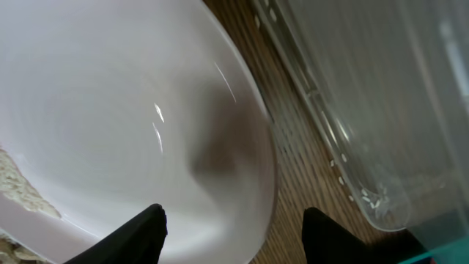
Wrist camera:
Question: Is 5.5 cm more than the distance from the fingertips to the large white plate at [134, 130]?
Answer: nope

